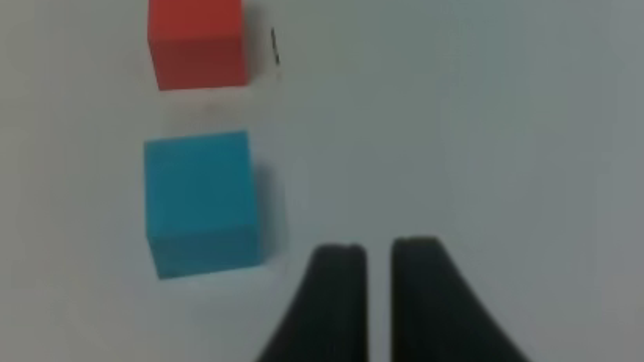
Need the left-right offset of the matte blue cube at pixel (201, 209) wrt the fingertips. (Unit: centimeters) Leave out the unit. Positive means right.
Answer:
-5.2
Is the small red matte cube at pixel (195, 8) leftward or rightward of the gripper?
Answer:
left
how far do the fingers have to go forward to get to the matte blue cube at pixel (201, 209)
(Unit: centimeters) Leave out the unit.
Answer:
19.8
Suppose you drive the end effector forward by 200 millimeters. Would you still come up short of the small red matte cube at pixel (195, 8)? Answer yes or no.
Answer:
Yes.
